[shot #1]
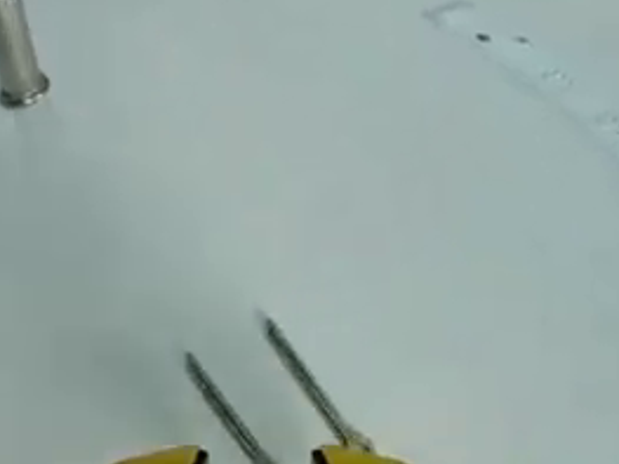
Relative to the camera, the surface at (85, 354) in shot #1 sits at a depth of 0.136 meters.
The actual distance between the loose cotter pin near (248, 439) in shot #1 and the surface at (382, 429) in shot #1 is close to 0.039 meters.
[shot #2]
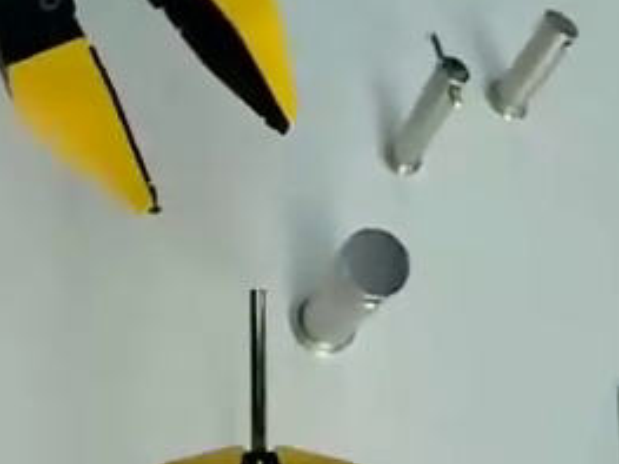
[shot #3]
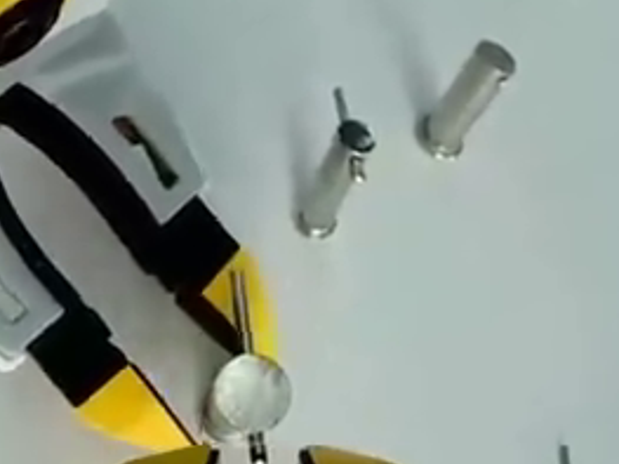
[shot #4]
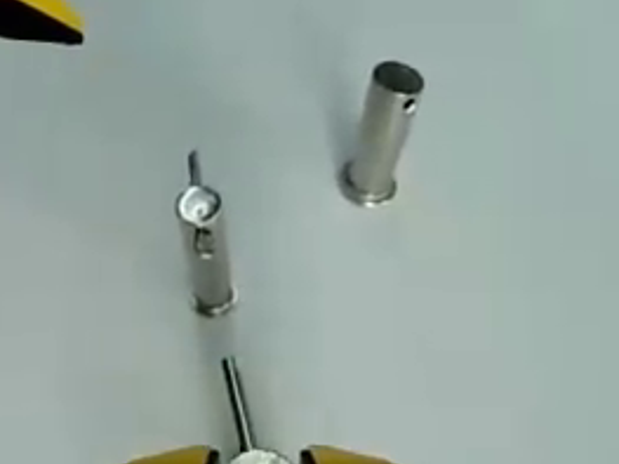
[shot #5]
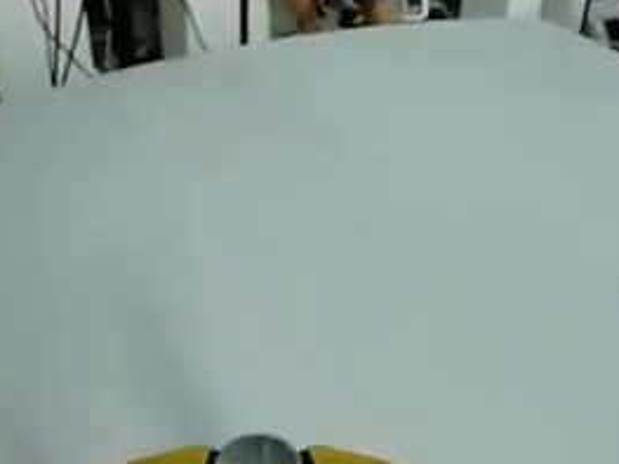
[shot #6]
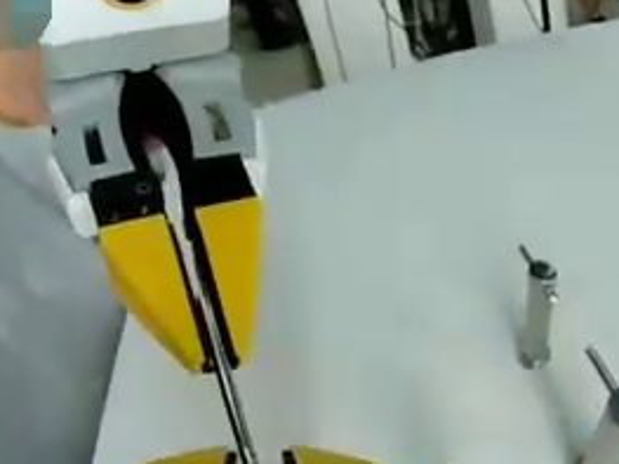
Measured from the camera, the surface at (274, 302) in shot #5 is 0.231 meters away.
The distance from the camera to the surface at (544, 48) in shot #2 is 0.213 meters.
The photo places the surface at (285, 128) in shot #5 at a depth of 0.367 meters.
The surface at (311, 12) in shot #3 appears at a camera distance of 0.273 meters.
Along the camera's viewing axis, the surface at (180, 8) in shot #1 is 0.265 meters out.
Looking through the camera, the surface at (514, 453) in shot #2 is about 0.179 meters away.
